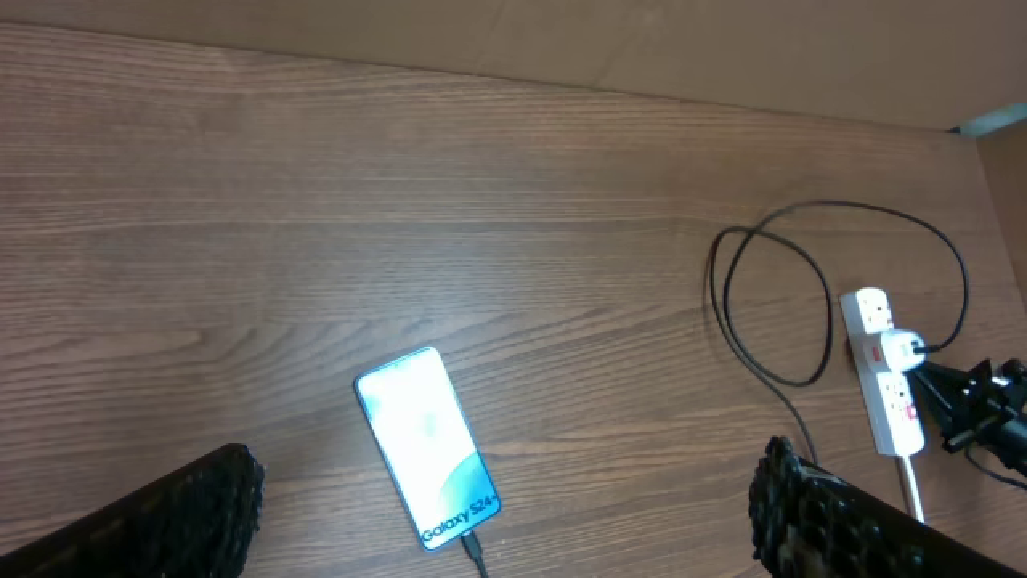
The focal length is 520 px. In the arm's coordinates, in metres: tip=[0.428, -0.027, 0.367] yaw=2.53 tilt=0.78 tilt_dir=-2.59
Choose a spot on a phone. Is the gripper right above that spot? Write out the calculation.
Phone: pixel (405, 390)
Going straight down, the gripper lands at: (346, 432)
Gap right in the image ≈ 0.045 m
Gap up in the image ≈ 0.035 m
Image right, in the arm's axes = (cos(yaw), sin(yaw)) = (cos(2.53), sin(2.53)) = (-0.819, 0.574)
Image up, in the arm's axes = (-sin(yaw), cos(yaw)) = (-0.574, -0.819)
Move = gap right × image right + gap up × image up = 0.045 × (-0.819, 0.574) + 0.035 × (-0.574, -0.819) = (-0.057, -0.003) m
New position = tip + move = (0.428, -0.027) + (-0.057, -0.003) = (0.371, -0.030) m
Length of the move = √((-0.057)² + (-0.003)²) = 0.057 m
Lined up (within 0.02 m)? 0.057 ≥ 0.02, so no
